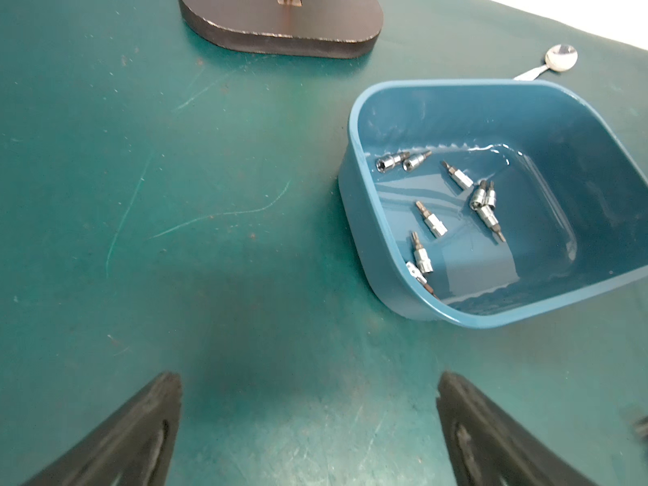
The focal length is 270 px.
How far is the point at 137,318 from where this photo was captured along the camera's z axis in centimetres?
16.1

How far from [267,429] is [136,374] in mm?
81

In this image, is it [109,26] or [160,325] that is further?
[109,26]

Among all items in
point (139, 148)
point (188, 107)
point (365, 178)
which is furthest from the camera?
point (188, 107)

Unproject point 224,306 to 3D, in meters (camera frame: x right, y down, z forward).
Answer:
(-0.066, 0.039, 0.176)

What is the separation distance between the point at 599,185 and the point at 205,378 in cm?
33.8

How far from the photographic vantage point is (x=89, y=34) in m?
0.223

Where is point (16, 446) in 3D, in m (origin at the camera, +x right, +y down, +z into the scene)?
(-0.153, 0.095, 0.129)

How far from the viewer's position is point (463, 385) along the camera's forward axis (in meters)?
0.090

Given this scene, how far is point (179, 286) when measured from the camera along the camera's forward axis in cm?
17.3

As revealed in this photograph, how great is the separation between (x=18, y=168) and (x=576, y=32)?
723mm

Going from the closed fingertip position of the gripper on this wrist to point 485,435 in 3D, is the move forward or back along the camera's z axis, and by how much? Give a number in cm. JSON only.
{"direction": "back", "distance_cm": 2.0}

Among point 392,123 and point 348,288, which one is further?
point 392,123

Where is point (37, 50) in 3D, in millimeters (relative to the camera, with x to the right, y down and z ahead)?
(-234, -147, 206)

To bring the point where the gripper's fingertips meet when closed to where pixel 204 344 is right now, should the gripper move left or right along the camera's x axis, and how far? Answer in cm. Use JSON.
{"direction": "left", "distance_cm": 6.9}

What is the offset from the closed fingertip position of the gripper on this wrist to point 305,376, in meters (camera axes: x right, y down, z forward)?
(-0.007, 0.031, 0.078)

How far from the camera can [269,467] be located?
6.03 inches

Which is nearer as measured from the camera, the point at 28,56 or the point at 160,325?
the point at 160,325

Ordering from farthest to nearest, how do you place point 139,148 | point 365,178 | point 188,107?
point 188,107 > point 139,148 > point 365,178

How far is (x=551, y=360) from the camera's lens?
0.731 feet

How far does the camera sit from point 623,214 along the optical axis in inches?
9.14

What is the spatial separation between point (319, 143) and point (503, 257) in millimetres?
186

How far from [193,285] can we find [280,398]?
8.7 cm

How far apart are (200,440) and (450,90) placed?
0.917ft

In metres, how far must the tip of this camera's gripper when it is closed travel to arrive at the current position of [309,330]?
0.089

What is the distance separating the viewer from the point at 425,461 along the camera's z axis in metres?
0.175

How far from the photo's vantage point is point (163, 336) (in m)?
0.161
